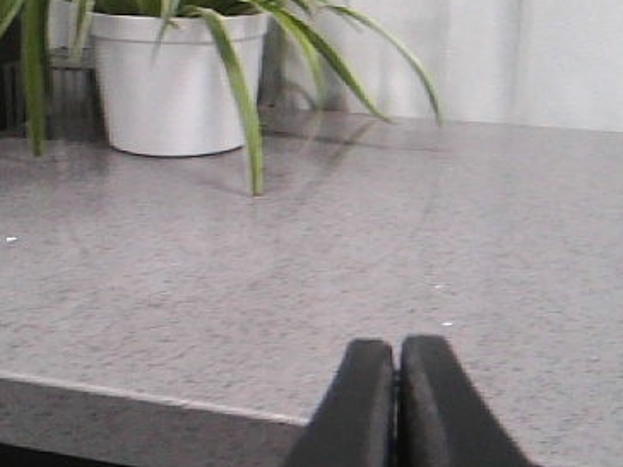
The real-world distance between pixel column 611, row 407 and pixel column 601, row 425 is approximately 1.6 centimeters.
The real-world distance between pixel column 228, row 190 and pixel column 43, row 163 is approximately 18.6 centimeters.
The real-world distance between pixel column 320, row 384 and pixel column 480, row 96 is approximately 59.6 centimeters.
